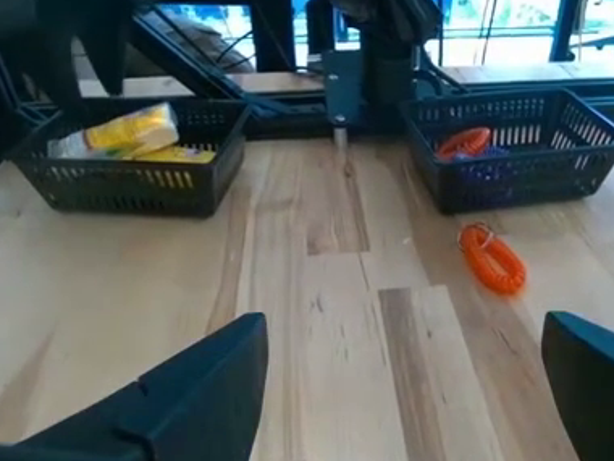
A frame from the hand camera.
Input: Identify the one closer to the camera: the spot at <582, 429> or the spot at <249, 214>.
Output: spot at <582, 429>
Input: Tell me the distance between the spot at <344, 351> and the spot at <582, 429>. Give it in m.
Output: 0.210
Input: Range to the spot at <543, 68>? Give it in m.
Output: 0.630
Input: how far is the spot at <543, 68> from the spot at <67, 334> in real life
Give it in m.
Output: 0.595
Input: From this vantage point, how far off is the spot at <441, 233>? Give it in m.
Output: 0.372
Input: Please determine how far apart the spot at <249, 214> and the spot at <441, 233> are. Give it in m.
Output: 0.146
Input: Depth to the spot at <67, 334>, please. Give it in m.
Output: 0.320
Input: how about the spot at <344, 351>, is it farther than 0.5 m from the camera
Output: no
